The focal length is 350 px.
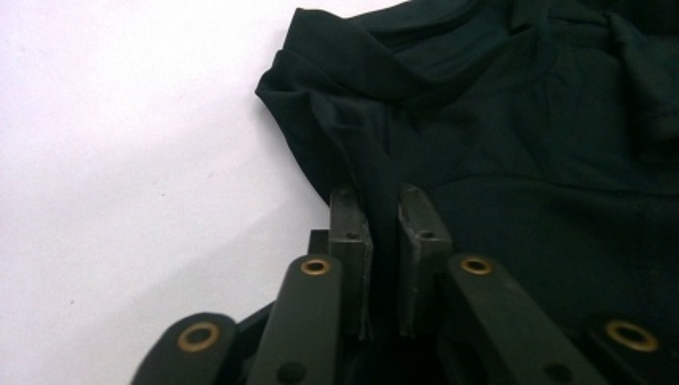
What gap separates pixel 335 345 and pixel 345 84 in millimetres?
99

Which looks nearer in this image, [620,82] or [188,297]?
[188,297]

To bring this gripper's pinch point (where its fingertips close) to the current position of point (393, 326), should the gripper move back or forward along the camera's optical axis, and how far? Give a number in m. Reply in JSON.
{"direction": "back", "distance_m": 0.030}

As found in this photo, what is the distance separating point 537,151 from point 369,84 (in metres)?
0.062

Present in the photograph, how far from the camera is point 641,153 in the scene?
0.394ft

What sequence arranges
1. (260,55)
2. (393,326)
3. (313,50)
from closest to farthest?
(393,326)
(313,50)
(260,55)

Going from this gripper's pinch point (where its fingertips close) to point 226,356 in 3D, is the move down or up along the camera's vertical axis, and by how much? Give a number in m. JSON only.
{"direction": "down", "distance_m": 0.017}

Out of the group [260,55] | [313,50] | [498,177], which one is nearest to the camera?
[498,177]

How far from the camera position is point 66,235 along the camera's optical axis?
10.8cm

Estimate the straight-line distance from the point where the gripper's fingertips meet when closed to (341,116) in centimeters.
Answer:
3.4

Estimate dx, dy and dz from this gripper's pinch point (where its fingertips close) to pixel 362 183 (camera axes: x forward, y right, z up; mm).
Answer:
(-18, -3, 10)

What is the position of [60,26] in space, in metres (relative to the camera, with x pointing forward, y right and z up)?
(0.154, -0.126, 0.074)

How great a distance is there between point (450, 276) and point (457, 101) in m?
0.081

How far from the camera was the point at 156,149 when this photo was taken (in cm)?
12.6

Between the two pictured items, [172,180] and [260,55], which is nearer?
[172,180]

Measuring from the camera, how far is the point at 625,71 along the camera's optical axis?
155 millimetres

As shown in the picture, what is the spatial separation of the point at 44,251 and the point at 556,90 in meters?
0.191

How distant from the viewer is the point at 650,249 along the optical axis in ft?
0.318

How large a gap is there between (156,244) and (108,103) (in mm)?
66

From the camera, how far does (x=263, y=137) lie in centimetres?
13.1

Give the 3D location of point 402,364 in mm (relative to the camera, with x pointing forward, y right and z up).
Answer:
(81, 15, -40)

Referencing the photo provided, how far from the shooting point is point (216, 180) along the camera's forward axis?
121 mm

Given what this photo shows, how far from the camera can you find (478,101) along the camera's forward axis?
126 millimetres

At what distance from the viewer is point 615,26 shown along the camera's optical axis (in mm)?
167

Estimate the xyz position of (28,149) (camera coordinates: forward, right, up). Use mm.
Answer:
(122, -111, 15)

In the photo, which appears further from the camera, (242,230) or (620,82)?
(620,82)

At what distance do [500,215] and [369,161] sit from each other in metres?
0.042
